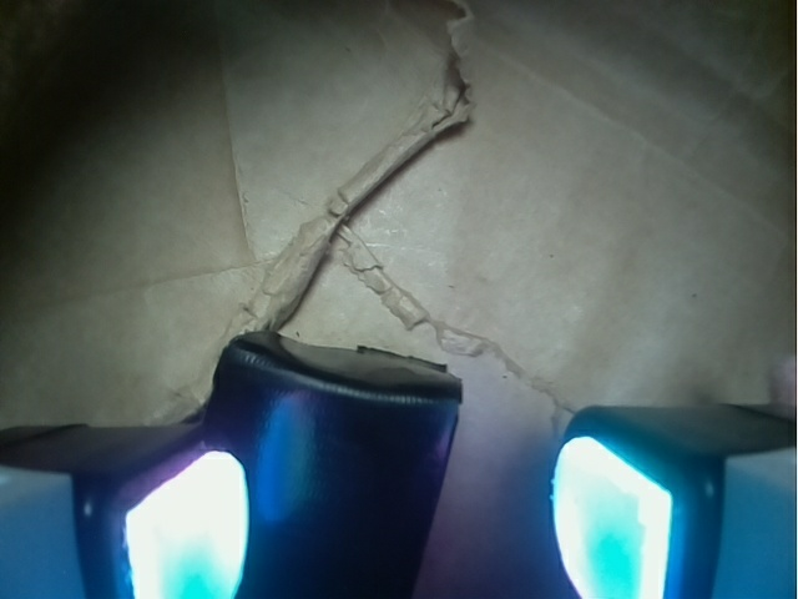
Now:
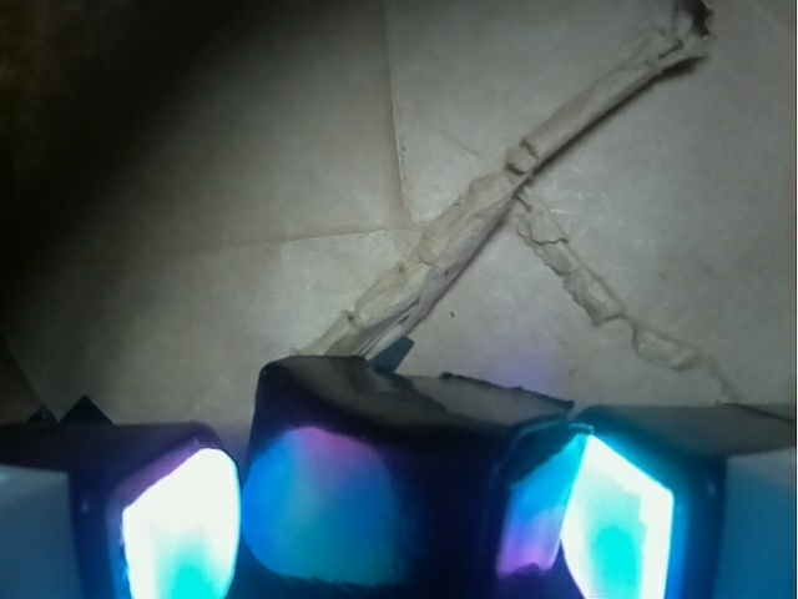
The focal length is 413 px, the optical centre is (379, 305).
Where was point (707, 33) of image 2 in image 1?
[468, 102]
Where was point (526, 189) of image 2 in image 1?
[346, 228]
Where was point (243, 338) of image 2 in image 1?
[114, 376]
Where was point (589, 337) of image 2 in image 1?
[404, 339]
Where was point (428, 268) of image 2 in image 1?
[272, 298]
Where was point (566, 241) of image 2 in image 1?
[380, 267]
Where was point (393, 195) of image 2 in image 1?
[240, 240]
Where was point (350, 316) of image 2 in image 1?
[209, 344]
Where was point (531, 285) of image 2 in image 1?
[356, 303]
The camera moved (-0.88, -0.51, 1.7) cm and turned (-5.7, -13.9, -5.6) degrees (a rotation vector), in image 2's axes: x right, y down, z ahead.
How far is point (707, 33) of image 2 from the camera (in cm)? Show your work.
Same point in image 1: (468, 102)
Lens distortion: too large to triangulate
Depth ≈ 6.1 cm
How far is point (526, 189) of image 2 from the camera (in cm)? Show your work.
Same point in image 1: (346, 228)
Lens distortion: small
Corrected for the turn = (346, 228) rotated by (5.7, 13.9, 5.6) degrees = (457, 185)
Shift in x = 457 - 526 = -69 px
Pixels from centre = 457 - 379 = 78 px
Depth = (focal length × move right - pixels from centre × move ahead) / shift = (413 × (-0.88) - 78 × 1.7) / (-69) = (-363.44 - 132.6) / (-69) = -496.04 / (-69) = 7.2 cm
